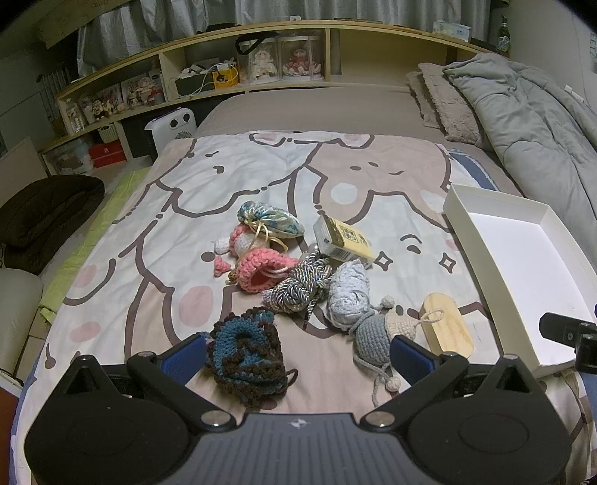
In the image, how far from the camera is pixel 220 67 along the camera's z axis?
926 mm

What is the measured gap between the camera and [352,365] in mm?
263

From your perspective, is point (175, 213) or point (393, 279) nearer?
point (393, 279)

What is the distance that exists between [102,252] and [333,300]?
359 millimetres

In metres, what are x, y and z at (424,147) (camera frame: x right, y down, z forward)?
(0.297, -0.295, 0.560)

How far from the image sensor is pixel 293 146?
57.6 cm

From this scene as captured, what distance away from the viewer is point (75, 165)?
3.780 ft

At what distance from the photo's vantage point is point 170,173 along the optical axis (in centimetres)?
52.0

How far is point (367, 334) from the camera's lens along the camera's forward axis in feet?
0.823

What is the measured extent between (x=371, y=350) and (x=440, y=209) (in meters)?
0.319

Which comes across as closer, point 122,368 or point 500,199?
point 122,368

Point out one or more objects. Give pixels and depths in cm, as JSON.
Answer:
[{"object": "pink crochet pouch", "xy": [261, 272], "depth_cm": 31.2}, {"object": "white tray", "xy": [481, 239], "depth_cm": 29.9}, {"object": "wooden shelf", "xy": [286, 85], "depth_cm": 95.3}, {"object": "grey crochet toy", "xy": [373, 332], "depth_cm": 24.6}, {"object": "floral drawstring bag", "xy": [269, 220], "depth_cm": 32.3}, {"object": "oval wooden block", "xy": [446, 328], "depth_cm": 26.7}]

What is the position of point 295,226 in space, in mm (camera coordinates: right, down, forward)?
(-3, -59, 350)

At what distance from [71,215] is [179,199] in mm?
736

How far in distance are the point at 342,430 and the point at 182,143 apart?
2.366 ft

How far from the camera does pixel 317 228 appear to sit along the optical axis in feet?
1.126

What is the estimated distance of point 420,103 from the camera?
2.635ft

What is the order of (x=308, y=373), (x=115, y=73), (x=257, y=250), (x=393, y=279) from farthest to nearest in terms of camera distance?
1. (x=115, y=73)
2. (x=393, y=279)
3. (x=257, y=250)
4. (x=308, y=373)
